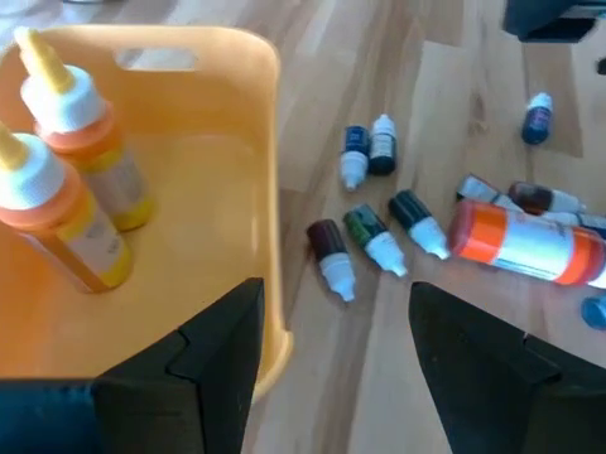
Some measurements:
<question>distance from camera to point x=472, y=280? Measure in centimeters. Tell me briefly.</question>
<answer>Roughly 24.4 cm from the viewpoint.</answer>
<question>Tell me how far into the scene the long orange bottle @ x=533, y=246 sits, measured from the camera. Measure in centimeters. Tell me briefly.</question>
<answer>I'd say 22.5 cm.</answer>
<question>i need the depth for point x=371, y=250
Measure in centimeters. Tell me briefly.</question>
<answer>Looks like 23.9 cm.</answer>
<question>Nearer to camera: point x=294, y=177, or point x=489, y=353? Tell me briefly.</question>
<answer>Pretty sure it's point x=489, y=353.</answer>
